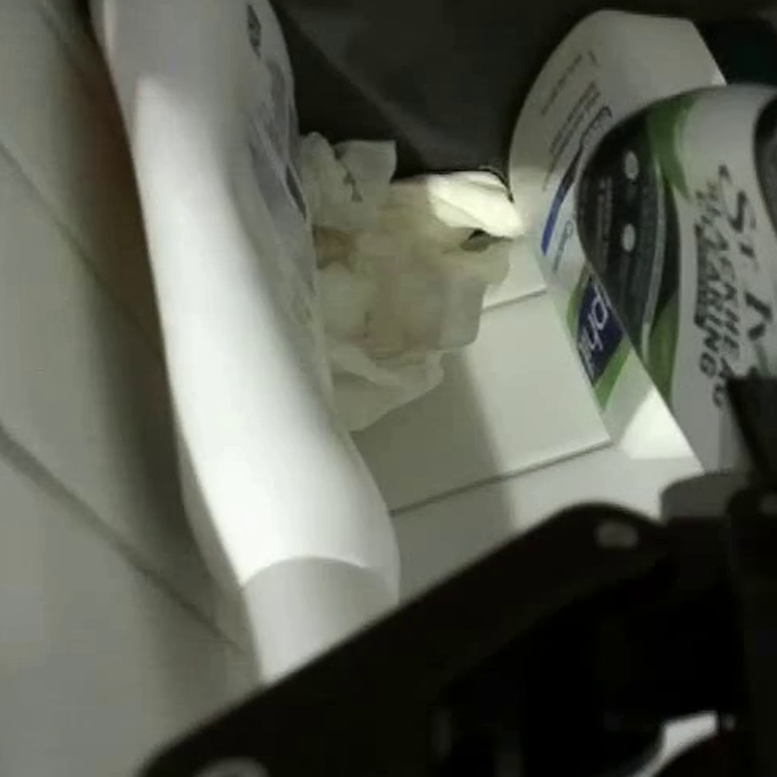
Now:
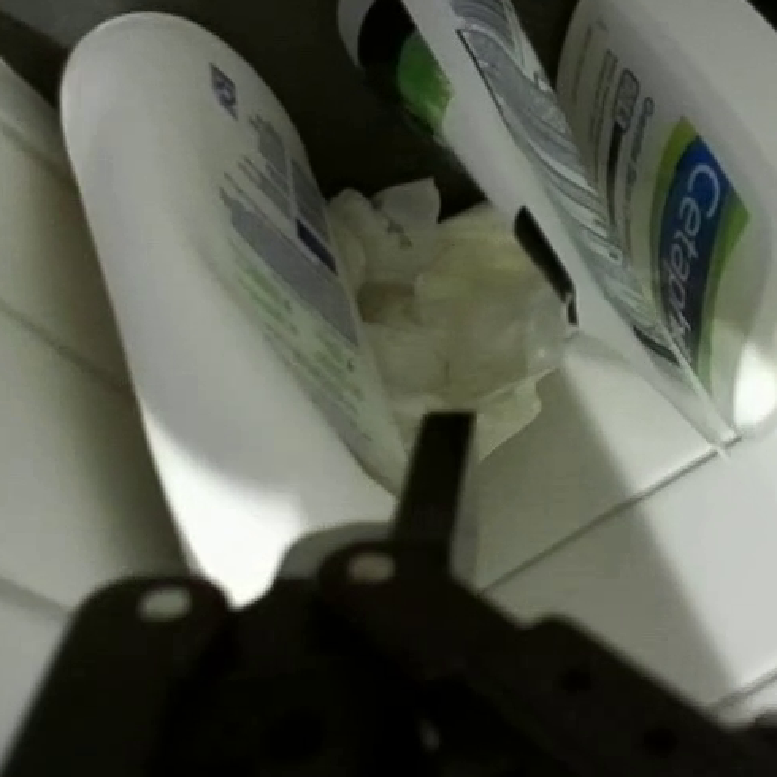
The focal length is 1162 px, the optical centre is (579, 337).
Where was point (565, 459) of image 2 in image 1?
[451, 428]
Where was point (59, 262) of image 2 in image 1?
[80, 162]
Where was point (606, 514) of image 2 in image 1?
[475, 483]
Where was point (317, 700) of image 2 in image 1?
on the gripper
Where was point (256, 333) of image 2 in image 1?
[273, 288]
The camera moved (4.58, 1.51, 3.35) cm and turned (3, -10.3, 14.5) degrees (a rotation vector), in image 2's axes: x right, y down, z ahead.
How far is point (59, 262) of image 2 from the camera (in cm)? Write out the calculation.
In image 1: (80, 162)
Lens distortion: small
Without the rotation = (80, 162) rotated by (-3, 10.3, -14.5) degrees = (293, 329)
Disparity in x = 293 − 59 = 234 px
Pixels from centre = 293 − 579 = -286 px
Depth = (focal length × move right − pixels from centre × move ahead) ÷ disparity = (1162 × 4.58 − (-286) × 3.35) ÷ 234 = (5321.96 − (-958.1)) ÷ 234 = 6280.06 ÷ 234 = 26.8 cm
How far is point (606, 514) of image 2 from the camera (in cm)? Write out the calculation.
In image 1: (475, 483)
Lens distortion: small
Without the rotation = (475, 483) rotated by (-3, 10.3, -14.5) degrees = (730, 540)
Disparity in x = 730 − 606 = 124 px
Pixels from centre = 730 − 579 = 151 px
Depth = (focal length × move right − pixels from centre × move ahead) ÷ disparity = (1162 × 4.58 − 151 × 3.35) ÷ 124 = (5321.96 − 505.85) ÷ 124 = 4816.11 ÷ 124 = 38.8 cm
